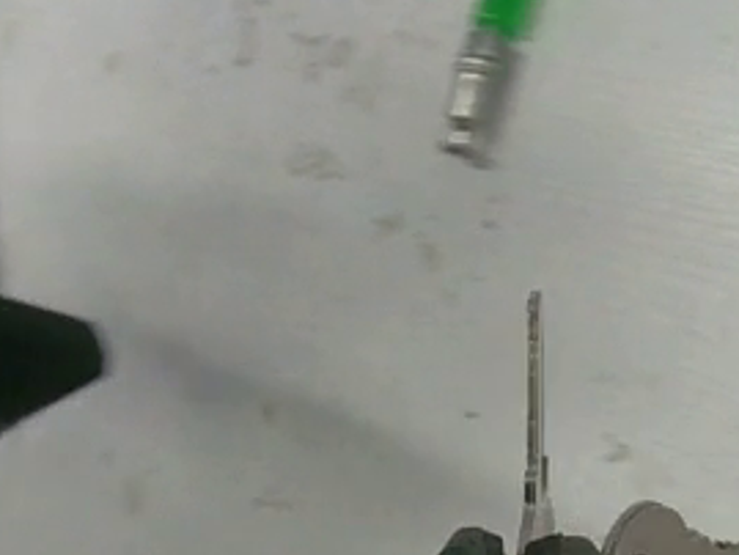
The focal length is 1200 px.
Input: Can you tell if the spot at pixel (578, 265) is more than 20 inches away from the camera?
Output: No.
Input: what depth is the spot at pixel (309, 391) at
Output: Roughly 35.1 centimetres.
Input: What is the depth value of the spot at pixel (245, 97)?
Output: Roughly 38.3 centimetres.
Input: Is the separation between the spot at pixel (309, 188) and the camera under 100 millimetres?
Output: No.
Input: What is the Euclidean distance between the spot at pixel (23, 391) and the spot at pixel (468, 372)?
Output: Roughly 11.1 centimetres.
